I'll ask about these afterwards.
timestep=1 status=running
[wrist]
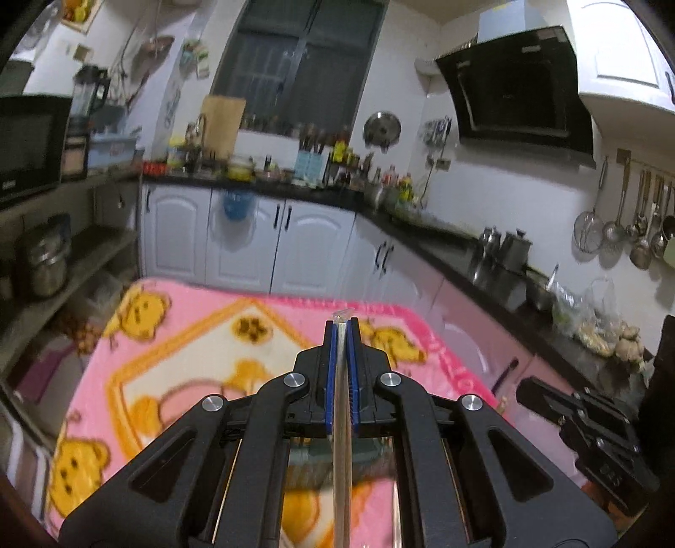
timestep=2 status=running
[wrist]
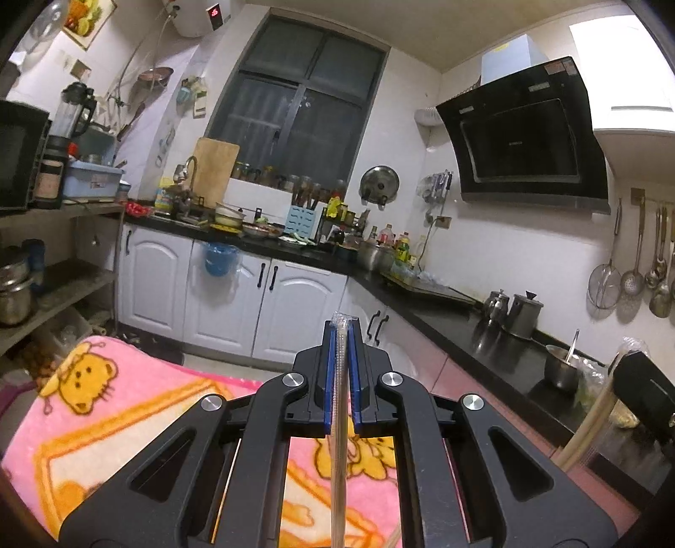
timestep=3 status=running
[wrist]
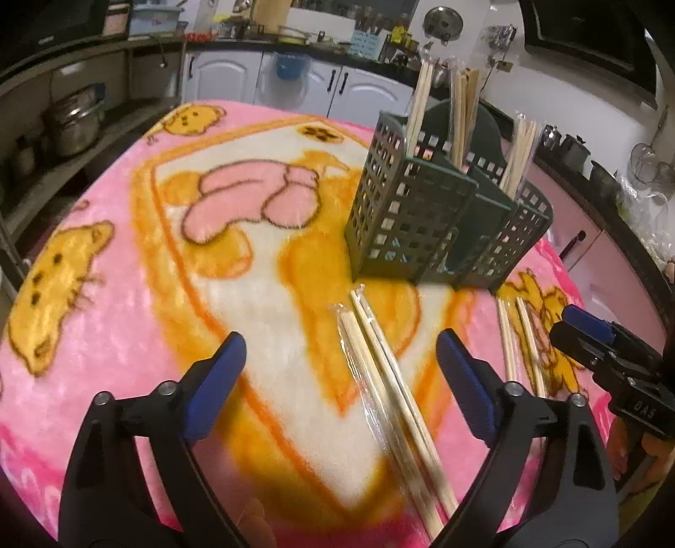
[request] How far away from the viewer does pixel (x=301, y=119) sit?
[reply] Approximately 48.3cm
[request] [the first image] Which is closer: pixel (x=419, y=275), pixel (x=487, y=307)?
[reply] Pixel (x=487, y=307)
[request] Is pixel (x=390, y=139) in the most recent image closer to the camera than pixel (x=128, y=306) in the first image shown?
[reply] Yes
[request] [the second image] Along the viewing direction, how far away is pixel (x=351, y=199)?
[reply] Approximately 185.5cm
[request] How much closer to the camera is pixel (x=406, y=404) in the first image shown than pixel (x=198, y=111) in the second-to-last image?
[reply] 134.1cm
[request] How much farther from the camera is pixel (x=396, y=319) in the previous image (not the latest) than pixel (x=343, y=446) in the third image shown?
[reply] 76.3cm
